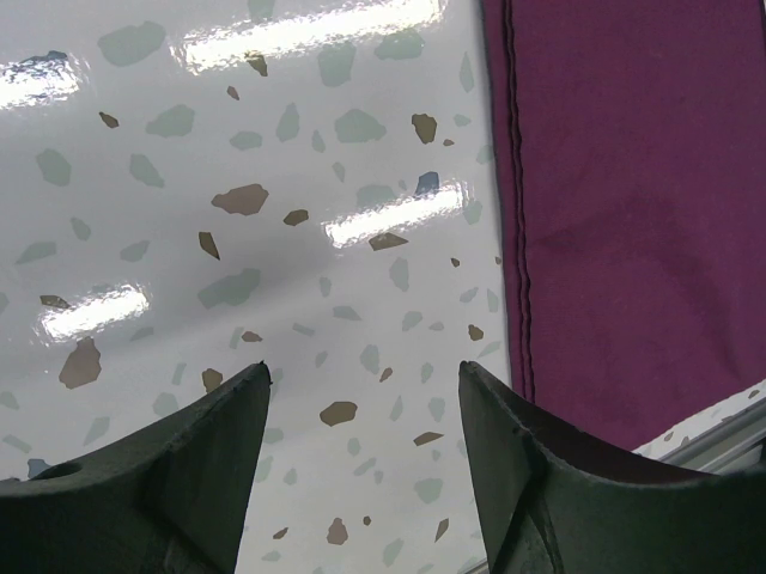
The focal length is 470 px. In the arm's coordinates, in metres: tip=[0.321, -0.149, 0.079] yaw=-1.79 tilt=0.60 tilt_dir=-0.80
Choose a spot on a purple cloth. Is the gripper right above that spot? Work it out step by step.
Purple cloth: at (631, 166)
Going straight down, the gripper lands at: (316, 296)
Gap right in the picture: about 0.170 m
Gap up in the picture: about 0.052 m
Picture right, in the arm's axes = (cos(yaw), sin(yaw)) = (cos(-1.79), sin(-1.79)) = (-0.217, -0.976)
Picture up, in the arm's axes = (-sin(yaw), cos(yaw)) = (0.976, -0.217)
Move = gap right * picture right + gap up * picture up = 0.170 * (-0.217, -0.976) + 0.052 * (0.976, -0.217) = (0.014, -0.177) m
Target = tip + move = (0.321, -0.149) + (0.014, -0.177) = (0.335, -0.326) m
Length of the move = sqrt(0.014^2 + (-0.177)^2) = 0.178 m
Lined up (within 0.02 m)? 0.178 >= 0.02, so no
